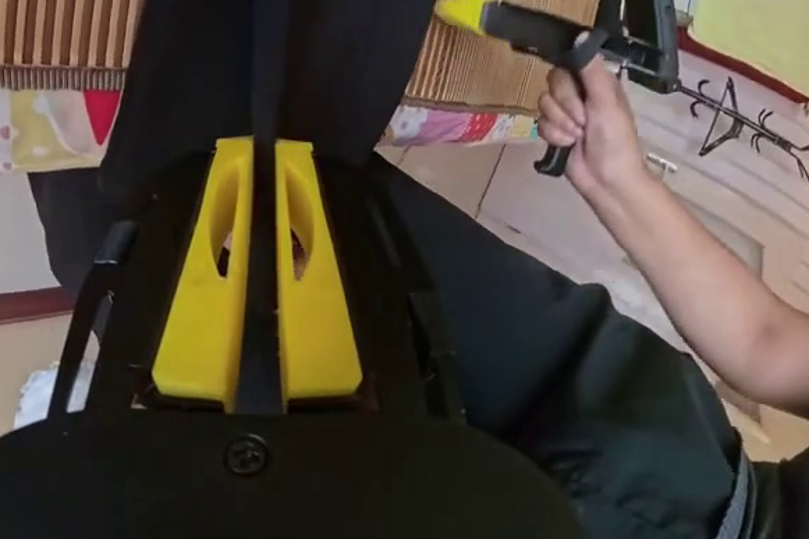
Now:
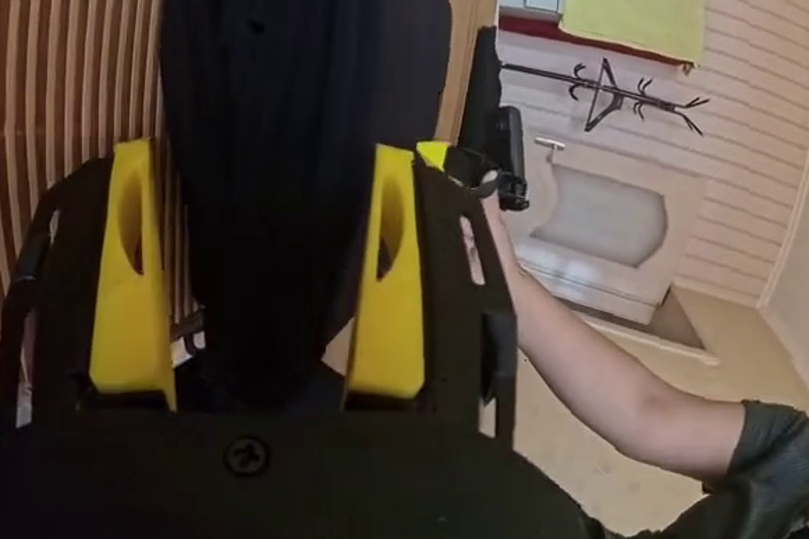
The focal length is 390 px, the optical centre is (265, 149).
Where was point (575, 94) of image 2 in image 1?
[696, 111]
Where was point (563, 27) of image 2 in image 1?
[692, 33]
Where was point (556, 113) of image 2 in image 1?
[673, 132]
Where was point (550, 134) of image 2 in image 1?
[664, 153]
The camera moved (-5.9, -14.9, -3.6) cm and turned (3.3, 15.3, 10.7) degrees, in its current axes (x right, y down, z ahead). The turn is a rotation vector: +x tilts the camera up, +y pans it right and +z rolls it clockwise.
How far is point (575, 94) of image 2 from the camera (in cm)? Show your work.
Match in image 1: (696, 111)
Lens distortion: too large to triangulate
Depth by eye ≈ 179.1 cm
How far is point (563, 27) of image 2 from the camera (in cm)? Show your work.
Match in image 1: (692, 33)
Lens distortion: too large to triangulate
Depth by eye ≈ 159.5 cm
